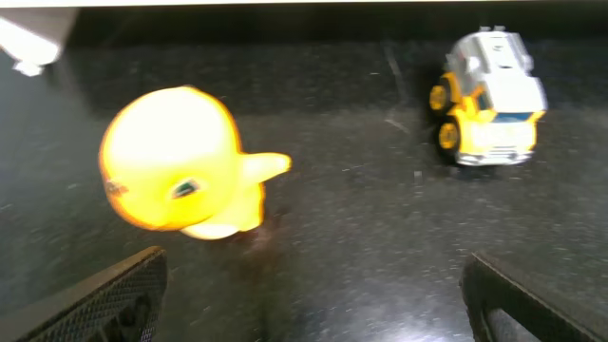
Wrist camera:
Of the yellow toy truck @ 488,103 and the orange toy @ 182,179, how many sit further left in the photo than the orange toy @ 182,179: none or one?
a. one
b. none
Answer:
b
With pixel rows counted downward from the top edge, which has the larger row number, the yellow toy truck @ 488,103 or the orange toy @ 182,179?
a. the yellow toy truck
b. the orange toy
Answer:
b
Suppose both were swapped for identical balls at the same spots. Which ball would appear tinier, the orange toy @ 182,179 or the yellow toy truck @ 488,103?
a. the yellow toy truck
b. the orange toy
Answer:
a
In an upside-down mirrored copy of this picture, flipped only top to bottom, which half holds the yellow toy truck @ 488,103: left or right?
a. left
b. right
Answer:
b
